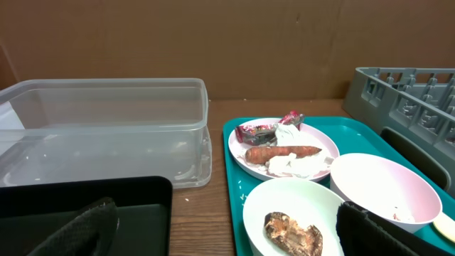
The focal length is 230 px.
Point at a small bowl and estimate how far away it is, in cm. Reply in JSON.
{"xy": [373, 182], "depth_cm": 32.1}
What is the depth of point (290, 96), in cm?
63.3
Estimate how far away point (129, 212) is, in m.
0.29
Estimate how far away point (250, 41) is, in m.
0.55
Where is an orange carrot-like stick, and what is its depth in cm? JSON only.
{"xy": [259, 153], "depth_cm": 36.0}
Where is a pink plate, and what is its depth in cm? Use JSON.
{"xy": [237, 148], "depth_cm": 40.6}
